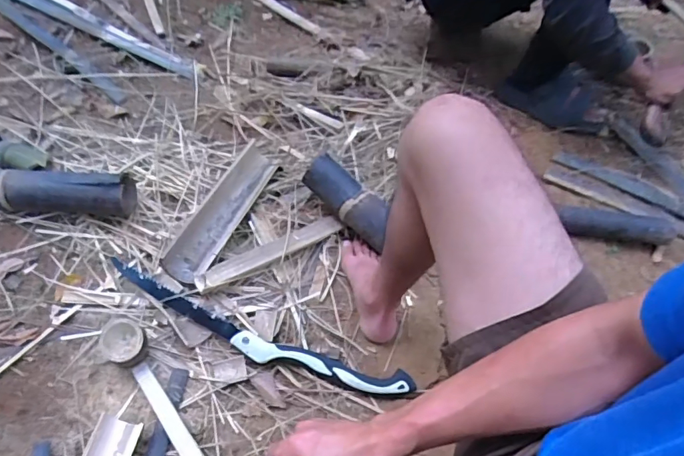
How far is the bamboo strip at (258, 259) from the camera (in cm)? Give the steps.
Endpoints: (195, 287), (338, 223)
True span ≈ 32.1 cm
Apparent span = √((338 − 195)² + (287 − 223)²) = 157 px
Focal length ≈ 470 px
Depth = focal length × true span ÷ apparent span = 470 × 32.1 ÷ 157 = 96.1 cm
